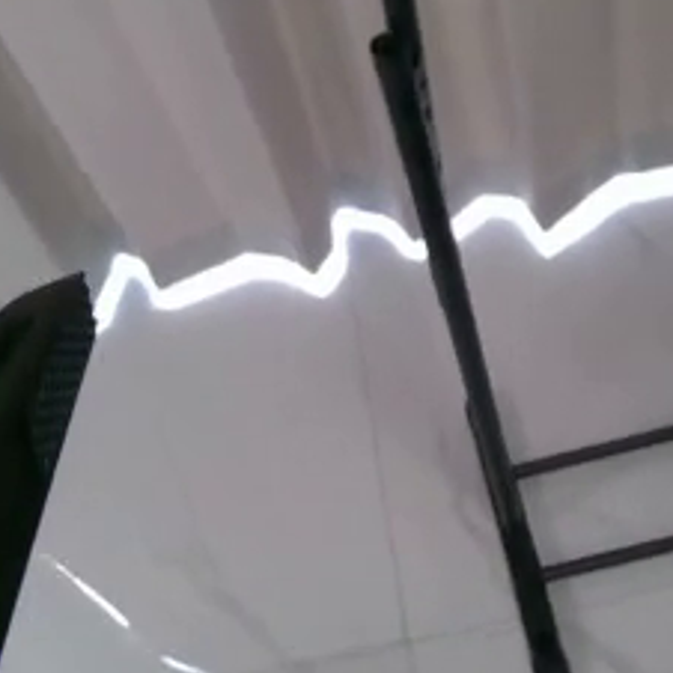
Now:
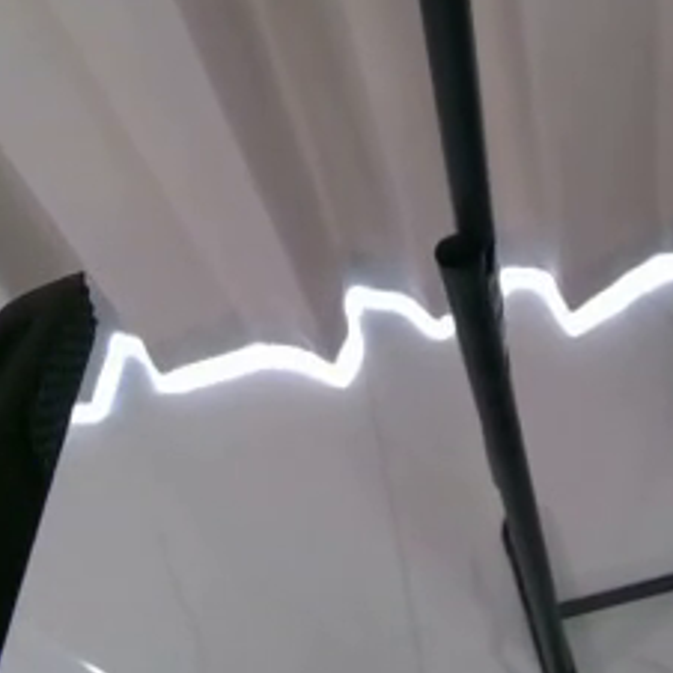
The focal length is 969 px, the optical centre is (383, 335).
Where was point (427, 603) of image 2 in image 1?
[398, 475]
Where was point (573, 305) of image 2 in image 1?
[545, 225]
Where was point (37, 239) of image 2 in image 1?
[43, 147]
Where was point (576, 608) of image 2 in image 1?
[529, 470]
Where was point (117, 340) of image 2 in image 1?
[120, 261]
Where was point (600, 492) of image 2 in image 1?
[557, 378]
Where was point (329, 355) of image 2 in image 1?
[311, 266]
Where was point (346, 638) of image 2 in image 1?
[325, 507]
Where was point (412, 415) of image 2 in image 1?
[386, 315]
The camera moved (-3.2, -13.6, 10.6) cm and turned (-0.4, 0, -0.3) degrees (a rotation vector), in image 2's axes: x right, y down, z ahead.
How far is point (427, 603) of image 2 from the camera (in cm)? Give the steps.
In image 1: (398, 475)
Lens distortion: small
With the camera's turn undone = (398, 475) rotated by (0.4, 0, 0.3) degrees = (397, 468)
Shift in y = 468 − 603 = -135 px
Pixels from centre = 468 − 335 = 133 px
Depth = (focal length × move down − pixels from centre × move ahead) / shift = (969 × (-13.6) − 133 × 10.6) / (-135) = (-13178.4 − 1409.8) / (-135) = -14588.2 / (-135) = 108.1 cm
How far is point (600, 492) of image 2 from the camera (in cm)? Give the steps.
In image 1: (557, 378)
Lens distortion: small
With the camera's turn undone = (557, 378) rotated by (0.4, 0, 0.3) degrees = (557, 372)
Shift in y = 372 − 492 = -120 px
Pixels from centre = 372 − 335 = 37 px
Depth = (focal length × move down − pixels from centre × move ahead) / shift = (969 × (-13.6) − 37 × 10.6) / (-120) = (-13178.4 − 392.2) / (-120) = -13570.6 / (-120) = 113.1 cm
